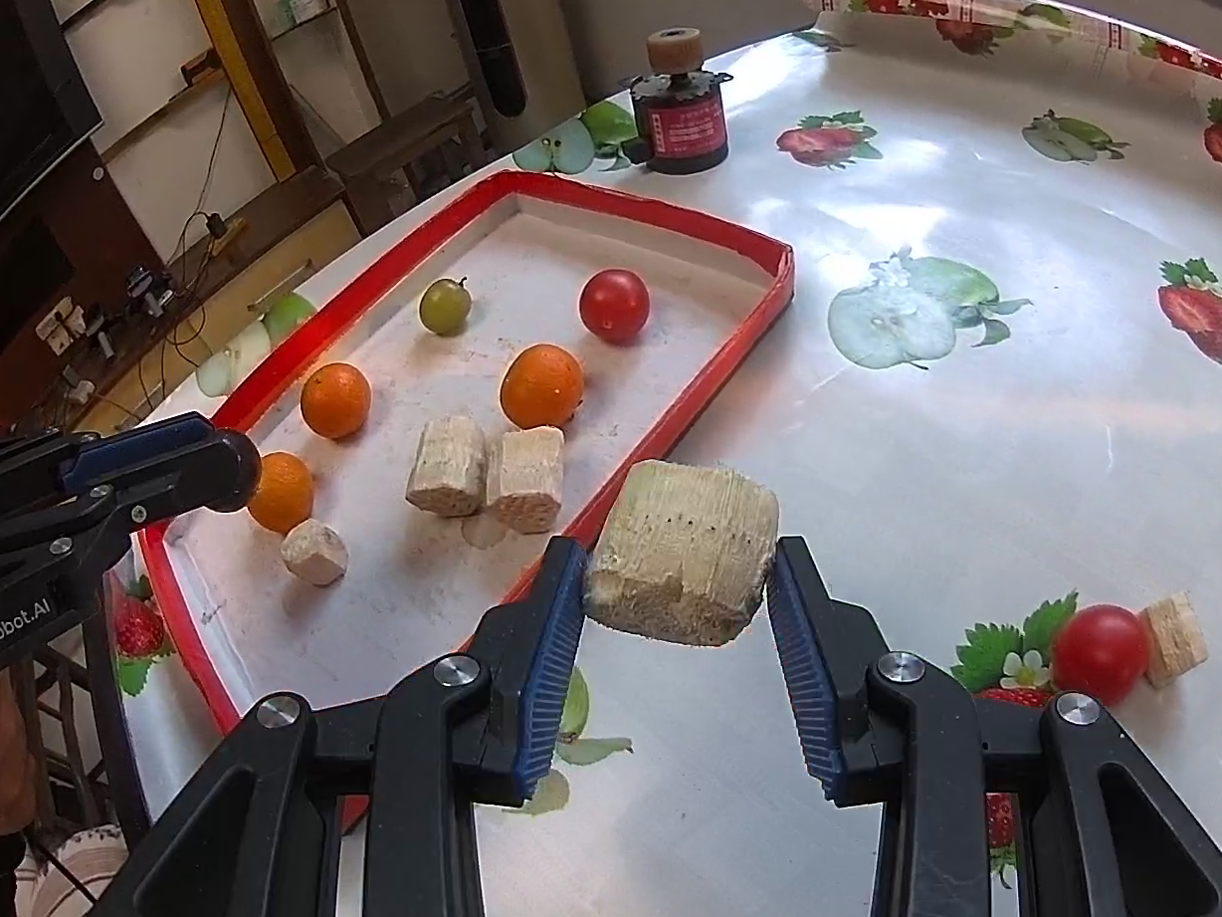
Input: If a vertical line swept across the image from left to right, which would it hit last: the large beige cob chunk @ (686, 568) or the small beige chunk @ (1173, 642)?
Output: The small beige chunk
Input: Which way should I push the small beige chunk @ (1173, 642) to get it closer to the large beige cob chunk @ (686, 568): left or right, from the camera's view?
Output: Left
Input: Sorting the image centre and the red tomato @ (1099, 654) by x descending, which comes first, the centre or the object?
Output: The object
